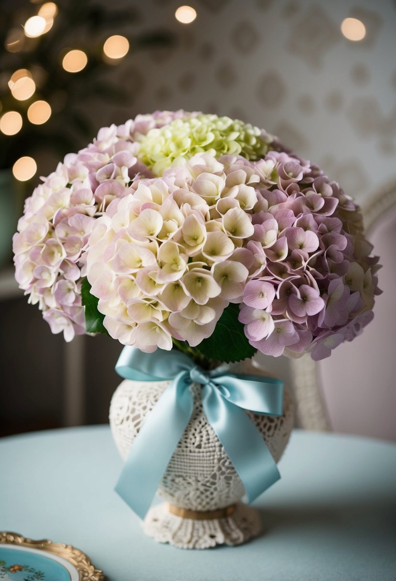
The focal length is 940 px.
breadth of the lace-covered vase (cm) = 18
the ribbon tail near (155, 446) physical width (cm) = 4
the ribbon tail near (155, 446) actual length (cm) = 14
